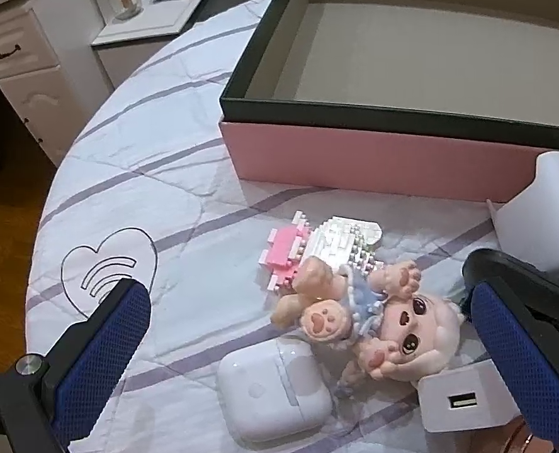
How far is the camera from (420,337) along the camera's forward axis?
5.56 inches

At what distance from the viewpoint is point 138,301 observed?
0.106 metres

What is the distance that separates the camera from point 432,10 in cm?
29.4

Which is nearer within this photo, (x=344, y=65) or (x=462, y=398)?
(x=462, y=398)

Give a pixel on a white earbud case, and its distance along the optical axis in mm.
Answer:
(273, 391), 146 mm

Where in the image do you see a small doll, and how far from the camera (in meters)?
[386,325], 0.142 meters

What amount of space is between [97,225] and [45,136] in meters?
1.104

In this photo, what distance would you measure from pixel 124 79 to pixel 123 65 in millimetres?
59

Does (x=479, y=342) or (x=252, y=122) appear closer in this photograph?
(x=479, y=342)

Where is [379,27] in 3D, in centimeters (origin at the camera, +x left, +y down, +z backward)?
(-8.4, -16.6, -28.7)

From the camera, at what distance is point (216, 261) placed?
19.9cm

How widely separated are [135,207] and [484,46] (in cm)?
29.0

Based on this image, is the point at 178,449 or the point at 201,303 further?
the point at 201,303

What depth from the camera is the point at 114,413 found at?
162 mm

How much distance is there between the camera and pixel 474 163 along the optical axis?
172 millimetres

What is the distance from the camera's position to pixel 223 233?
20.8 centimetres

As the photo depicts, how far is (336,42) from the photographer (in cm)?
28.2

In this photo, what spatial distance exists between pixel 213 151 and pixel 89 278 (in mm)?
110

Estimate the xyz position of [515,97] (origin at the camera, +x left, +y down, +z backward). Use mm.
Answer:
(-167, -87, -227)

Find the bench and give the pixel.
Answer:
(166,196)
